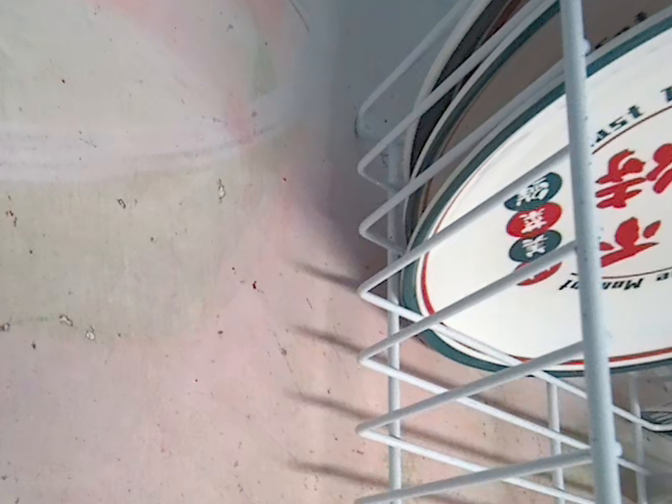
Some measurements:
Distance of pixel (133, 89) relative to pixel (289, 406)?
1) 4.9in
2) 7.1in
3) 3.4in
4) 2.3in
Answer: 1) 4.9in
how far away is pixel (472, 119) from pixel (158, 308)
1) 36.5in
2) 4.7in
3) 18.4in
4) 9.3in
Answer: 2) 4.7in
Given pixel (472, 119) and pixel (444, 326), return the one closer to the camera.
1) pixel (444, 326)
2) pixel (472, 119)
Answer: 2) pixel (472, 119)
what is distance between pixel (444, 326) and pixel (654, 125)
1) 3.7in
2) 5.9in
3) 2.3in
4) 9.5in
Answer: 1) 3.7in
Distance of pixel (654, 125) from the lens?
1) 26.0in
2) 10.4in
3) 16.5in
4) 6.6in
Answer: 2) 10.4in
